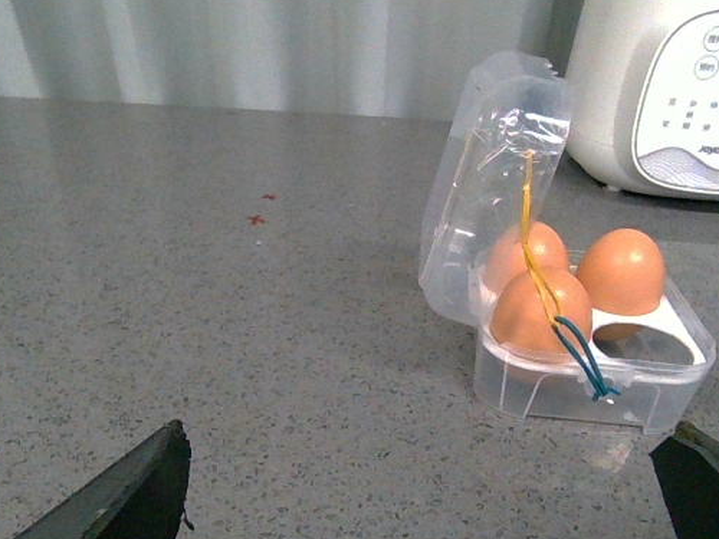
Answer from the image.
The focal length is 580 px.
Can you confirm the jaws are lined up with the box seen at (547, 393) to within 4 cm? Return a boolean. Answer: false
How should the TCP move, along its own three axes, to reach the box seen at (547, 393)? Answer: right 6.6 cm, then down 7.8 cm, then forward 11.7 cm
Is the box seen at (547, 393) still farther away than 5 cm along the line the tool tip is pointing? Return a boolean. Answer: true
